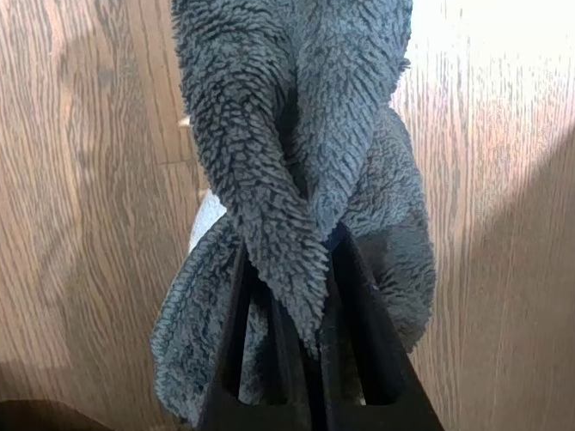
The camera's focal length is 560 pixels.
the spot at [3, 306] behind the spot at [24, 73] (depth) (cm)	6.8
estimated 3D distance, the spot at [547, 233] to the spot at [94, 277] (cm)	41.1
the spot at [535, 63] observed depth (cm)	46.5
